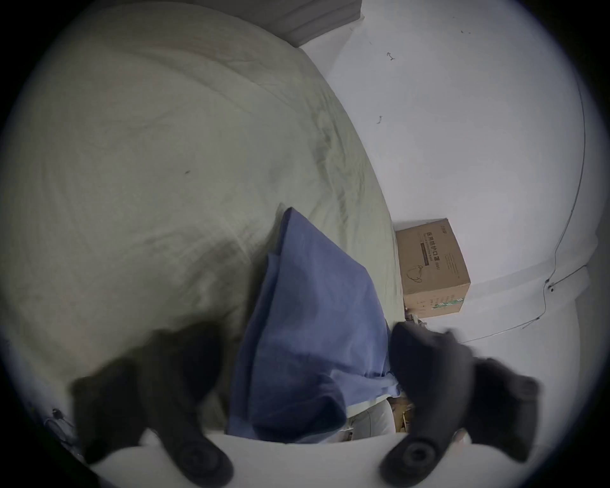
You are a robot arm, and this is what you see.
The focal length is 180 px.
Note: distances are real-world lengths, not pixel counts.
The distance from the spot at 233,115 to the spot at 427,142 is 119.2 cm.
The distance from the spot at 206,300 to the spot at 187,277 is 1.5 cm.
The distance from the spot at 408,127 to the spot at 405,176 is 33.6 cm.
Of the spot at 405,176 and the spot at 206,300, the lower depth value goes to the spot at 206,300.
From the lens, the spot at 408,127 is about 79.5 cm away.
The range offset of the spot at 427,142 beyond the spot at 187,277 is 75.1 cm.
